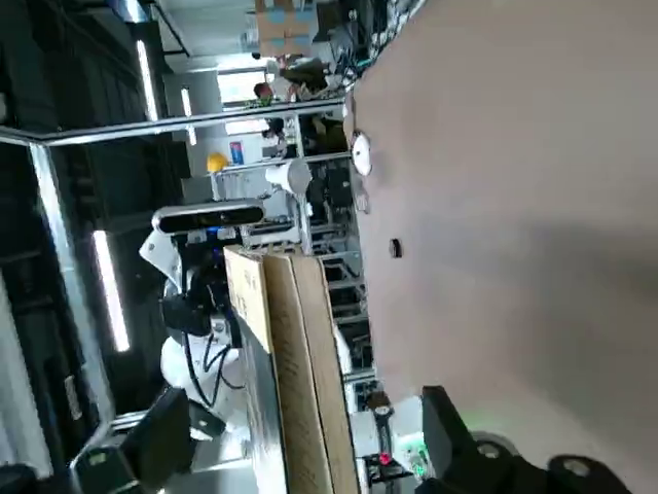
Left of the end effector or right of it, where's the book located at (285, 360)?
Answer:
Left.
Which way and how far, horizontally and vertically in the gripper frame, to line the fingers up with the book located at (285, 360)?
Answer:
Left by 19 mm, then down by 22 mm.
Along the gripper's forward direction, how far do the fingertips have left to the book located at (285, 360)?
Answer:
About 82 mm.
